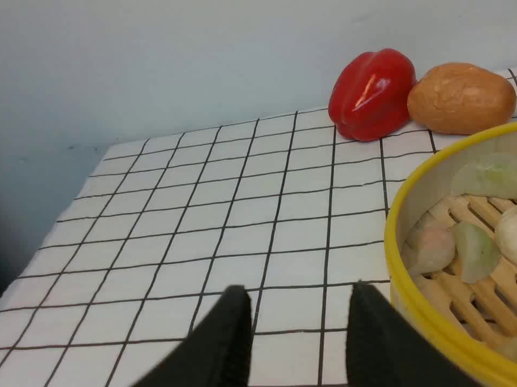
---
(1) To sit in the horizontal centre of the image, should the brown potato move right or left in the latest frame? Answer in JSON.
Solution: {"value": "left"}
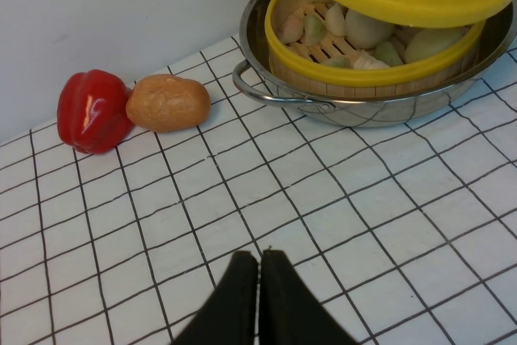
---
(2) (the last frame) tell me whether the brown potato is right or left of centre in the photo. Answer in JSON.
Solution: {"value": "left"}
